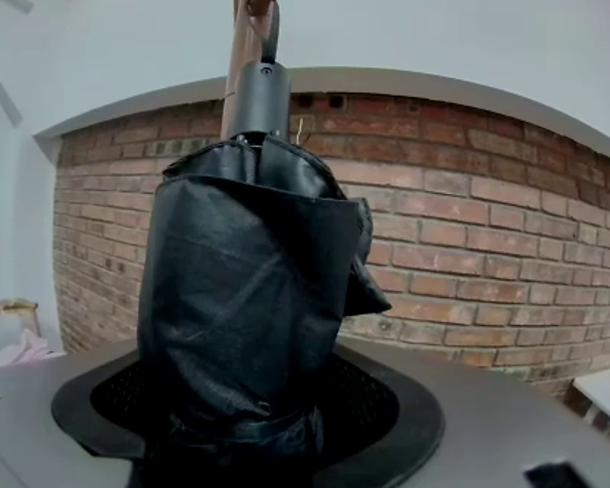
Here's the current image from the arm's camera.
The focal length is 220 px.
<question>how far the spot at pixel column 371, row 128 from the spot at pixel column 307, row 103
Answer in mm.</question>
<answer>164 mm.</answer>
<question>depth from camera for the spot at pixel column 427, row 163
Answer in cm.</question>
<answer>48.2 cm.</answer>
